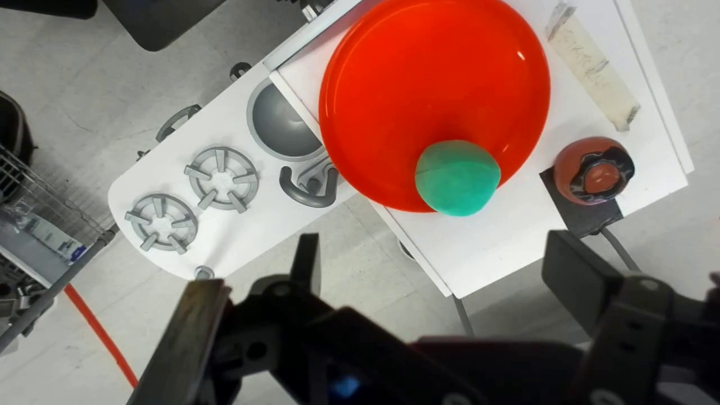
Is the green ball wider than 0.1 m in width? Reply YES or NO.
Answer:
NO
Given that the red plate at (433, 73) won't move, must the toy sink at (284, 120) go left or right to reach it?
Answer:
right
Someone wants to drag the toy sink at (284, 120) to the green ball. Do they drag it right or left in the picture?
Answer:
right
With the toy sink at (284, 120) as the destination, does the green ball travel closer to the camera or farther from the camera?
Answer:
farther
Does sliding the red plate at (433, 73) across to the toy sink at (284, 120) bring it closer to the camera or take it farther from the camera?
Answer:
farther
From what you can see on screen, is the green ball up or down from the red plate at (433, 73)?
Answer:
down
